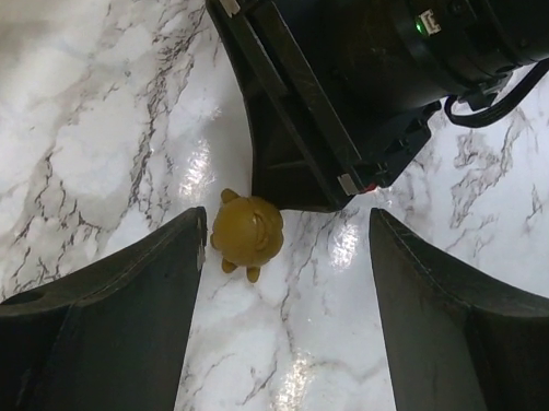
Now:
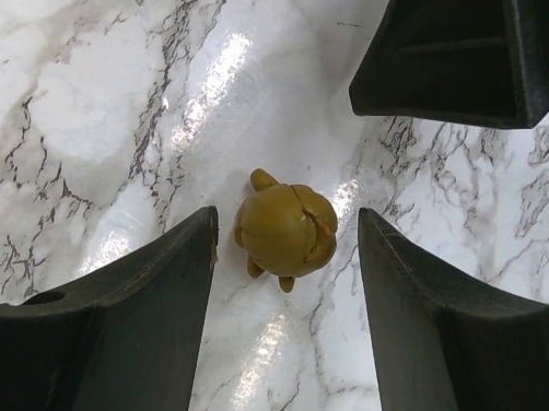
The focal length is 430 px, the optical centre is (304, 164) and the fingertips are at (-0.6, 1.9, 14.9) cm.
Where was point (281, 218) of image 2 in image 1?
[239, 221]
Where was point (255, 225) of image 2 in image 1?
[222, 229]
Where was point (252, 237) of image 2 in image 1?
[221, 239]
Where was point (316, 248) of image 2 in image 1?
[264, 239]
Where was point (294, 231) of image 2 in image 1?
[248, 228]
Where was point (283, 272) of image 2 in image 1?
[245, 263]
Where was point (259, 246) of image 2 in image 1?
[227, 245]
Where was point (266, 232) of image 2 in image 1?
[229, 233]
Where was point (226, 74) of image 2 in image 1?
[197, 121]
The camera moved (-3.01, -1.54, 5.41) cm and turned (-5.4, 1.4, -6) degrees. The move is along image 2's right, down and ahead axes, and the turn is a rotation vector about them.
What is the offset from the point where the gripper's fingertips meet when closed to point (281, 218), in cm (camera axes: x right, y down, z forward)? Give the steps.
Match in image 1: (239, 221)
Lens distortion: small
With the camera's turn undone = (239, 221) rotated by (5.4, -1.4, 6) degrees = (225, 173)
Disparity in x = 225 − 281 = -56 px
Pixels from centre = 225 − 304 = -79 px
Depth = (focal length × move right − pixels from centre × move ahead) / disparity = (430 × (-3.01) − (-79) × 5.41) / (-56) = (-1294.3 − (-427.39)) / (-56) = -866.91 / (-56) = 15.5 cm
Right of the camera = (x − centre x) × depth / focal length = (281 − 304) × 15.5 / 430 = -0.8 cm
Down from the camera = (y − centre y) × depth / focal length = (218 − 164) × 15.5 / 430 = 1.9 cm
Offset = (right, down, depth) − fingertips = (-0.8, 1.9, 15.5) − (-0.6, 1.9, 14.9) = (-0.2, 0.0, 0.6) cm
Between the fingers? yes
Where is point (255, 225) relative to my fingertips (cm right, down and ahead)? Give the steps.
Match in image 1: (222, 229)
Lens distortion: small
With the camera's turn undone = (222, 229) rotated by (5.4, -1.4, 6) degrees = (208, 179)
Disparity in x = 208 − 255 = -47 px
Pixels from centre = 208 − 304 = -96 px
Depth = (focal length × move right − pixels from centre × move ahead) / disparity = (430 × (-3.01) − (-96) × 5.41) / (-47) = (-1294.3 − (-519.36)) / (-47) = -774.94 / (-47) = 16.5 cm
Right of the camera = (x − centre x) × depth / focal length = (255 − 304) × 16.5 / 430 = -1.9 cm
Down from the camera = (y − centre y) × depth / focal length = (225 − 164) × 16.5 / 430 = 2.3 cm
Offset = (right, down, depth) − fingertips = (-1.9, 2.3, 16.5) − (-0.6, 1.9, 14.9) = (-1.3, 0.4, 1.6) cm
Between the fingers? maybe
